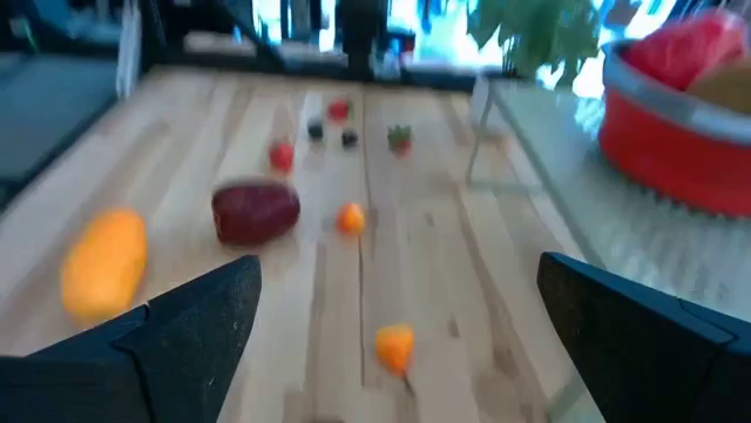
Q: Pushing the smooth orange oval fruit located at (x=106, y=260) from its left side in the image, would it travel toward the middle or the edge of the photo?
A: the middle
Q: If the smooth orange oval fruit located at (x=106, y=260) were nudged toward the picture's centre line, which way would it travel, right or left?
A: right
Q: If you faced the camera, which of your ears, left or right, would be nearer to the red bowl located at (x=674, y=140)?
A: left
Q: Sliding the camera sideways to get the red bowl located at (x=674, y=140) out of the shot quickest, which way should it move, right or left?
A: left
